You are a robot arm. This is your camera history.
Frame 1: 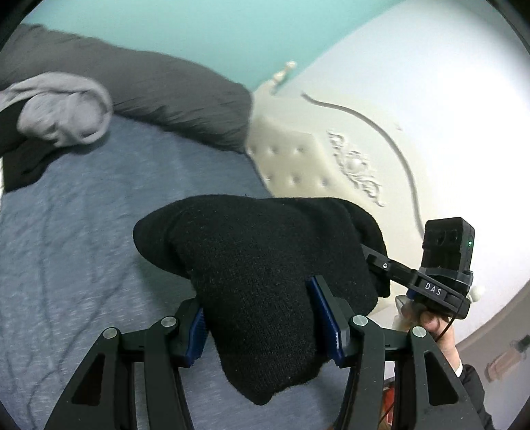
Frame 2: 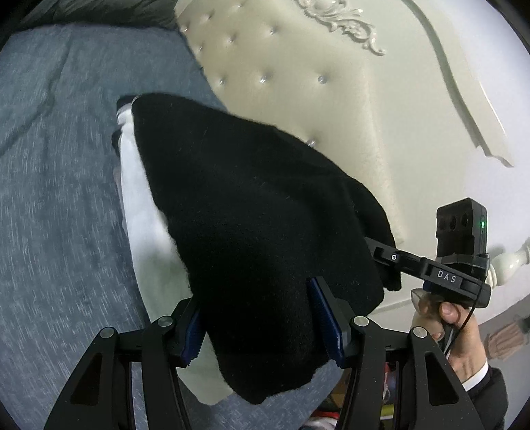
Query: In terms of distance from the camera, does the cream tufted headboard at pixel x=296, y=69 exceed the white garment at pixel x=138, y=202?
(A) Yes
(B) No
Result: A
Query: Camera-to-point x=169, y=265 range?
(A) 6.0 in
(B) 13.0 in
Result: A
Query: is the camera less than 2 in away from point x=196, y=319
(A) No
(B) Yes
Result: A
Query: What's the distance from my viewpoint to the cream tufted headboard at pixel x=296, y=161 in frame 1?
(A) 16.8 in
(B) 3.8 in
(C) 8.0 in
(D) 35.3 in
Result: D
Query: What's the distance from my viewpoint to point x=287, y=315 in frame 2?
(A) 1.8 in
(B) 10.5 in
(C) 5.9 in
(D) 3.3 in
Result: D
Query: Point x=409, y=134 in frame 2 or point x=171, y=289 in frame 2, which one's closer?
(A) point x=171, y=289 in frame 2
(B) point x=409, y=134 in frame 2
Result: A
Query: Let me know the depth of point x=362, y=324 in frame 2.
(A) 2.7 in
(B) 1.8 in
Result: A
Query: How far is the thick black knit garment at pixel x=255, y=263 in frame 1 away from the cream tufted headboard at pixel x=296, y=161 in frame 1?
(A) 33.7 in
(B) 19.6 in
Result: A
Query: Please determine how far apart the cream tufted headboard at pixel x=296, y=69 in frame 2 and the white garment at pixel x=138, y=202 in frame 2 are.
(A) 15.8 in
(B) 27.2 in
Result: A
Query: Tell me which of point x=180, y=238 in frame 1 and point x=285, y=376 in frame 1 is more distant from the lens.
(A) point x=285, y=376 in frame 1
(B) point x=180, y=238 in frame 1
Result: B
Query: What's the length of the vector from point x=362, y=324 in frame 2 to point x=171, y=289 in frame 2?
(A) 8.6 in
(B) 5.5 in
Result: B
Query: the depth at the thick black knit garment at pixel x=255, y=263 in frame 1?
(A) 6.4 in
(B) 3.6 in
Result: B
